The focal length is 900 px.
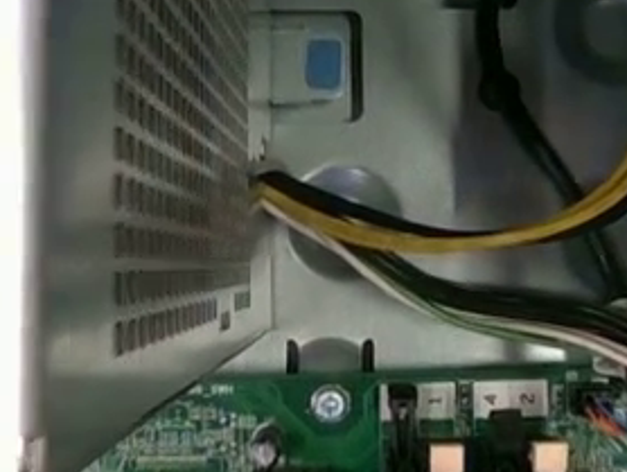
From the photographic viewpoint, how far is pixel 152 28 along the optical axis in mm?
94

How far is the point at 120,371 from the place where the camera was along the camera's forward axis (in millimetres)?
80

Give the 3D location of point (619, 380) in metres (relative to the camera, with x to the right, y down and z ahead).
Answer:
(0.068, 0.032, 0.196)

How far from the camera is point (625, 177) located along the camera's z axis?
14.9 cm

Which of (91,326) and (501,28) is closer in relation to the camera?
(91,326)

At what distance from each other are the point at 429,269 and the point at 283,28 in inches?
2.66

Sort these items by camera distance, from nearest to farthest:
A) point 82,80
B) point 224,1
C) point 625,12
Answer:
point 82,80, point 224,1, point 625,12

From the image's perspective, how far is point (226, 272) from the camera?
14.6cm

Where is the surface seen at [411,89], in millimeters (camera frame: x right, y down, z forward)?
(24, -35, 212)

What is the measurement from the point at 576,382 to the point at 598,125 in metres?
0.06

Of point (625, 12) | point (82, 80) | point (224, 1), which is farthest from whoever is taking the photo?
point (625, 12)

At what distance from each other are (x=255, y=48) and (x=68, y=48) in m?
0.13

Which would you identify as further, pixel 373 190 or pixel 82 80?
pixel 373 190

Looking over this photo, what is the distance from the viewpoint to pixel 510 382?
0.647 feet

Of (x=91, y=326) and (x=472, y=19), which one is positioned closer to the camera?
(x=91, y=326)

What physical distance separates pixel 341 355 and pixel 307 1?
85 millimetres

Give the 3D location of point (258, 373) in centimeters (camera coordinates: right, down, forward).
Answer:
(-1.2, 3.0, 20.2)

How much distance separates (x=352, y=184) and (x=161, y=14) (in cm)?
11.8

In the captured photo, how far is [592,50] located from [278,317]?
99mm

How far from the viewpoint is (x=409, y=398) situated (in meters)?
0.20

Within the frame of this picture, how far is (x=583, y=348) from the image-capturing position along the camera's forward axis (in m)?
0.20

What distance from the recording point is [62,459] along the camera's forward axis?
0.06 meters

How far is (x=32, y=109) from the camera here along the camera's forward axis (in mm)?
59
